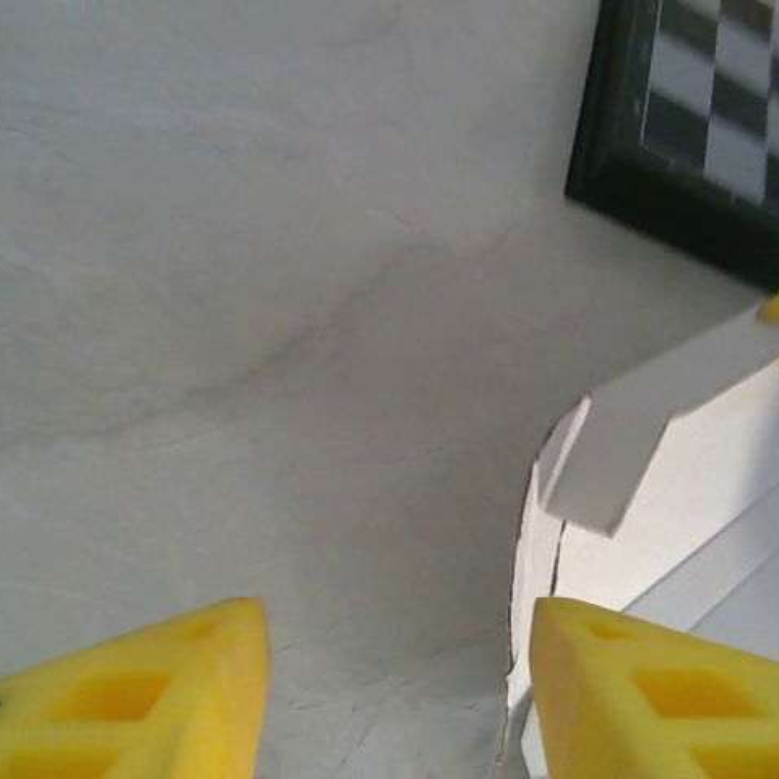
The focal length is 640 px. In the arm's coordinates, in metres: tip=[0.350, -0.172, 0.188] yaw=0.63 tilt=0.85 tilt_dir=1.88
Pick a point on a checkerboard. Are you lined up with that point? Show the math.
Checkerboard: pixel (758, 104)
Where the gripper would land if lowered straight down: (250, 622)
Error right in the image ≈ 0.264 m
Error up in the image ≈ 0.279 m
Image right, in the arm's axes = (cos(yaw), sin(yaw)) = (cos(0.63), sin(0.63)) = (0.808, 0.589)
Image up, in the arm's axes = (-sin(yaw), cos(yaw)) = (-0.589, 0.808)
Move = error right · image right + error up · image up = 0.264 · (0.808, 0.589) + 0.279 · (-0.589, 0.808) = (0.049, 0.381) m
Goal = tip + move = (0.350, -0.172) + (0.049, 0.381) = (0.399, 0.209) m
Distance to move = √(0.049² + 0.381²) = 0.384 m
Lined up (within 0.02 m)? 0.384 ≥ 0.02, so no
